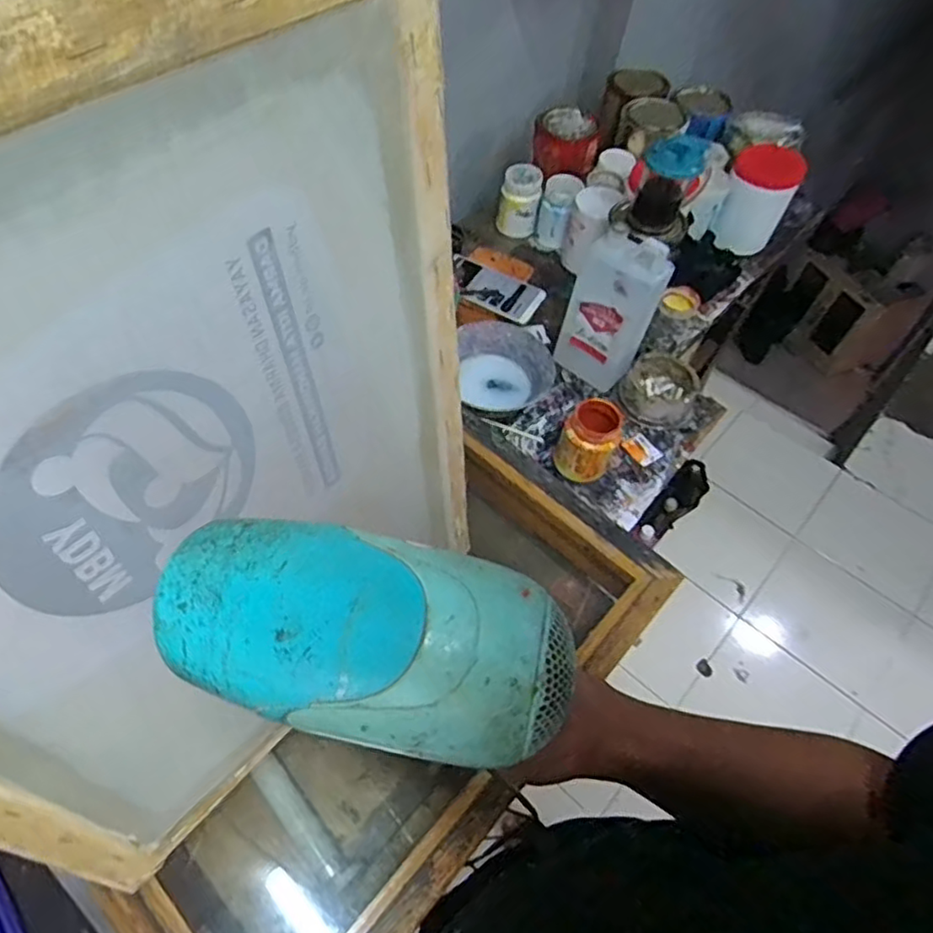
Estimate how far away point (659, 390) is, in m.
0.84
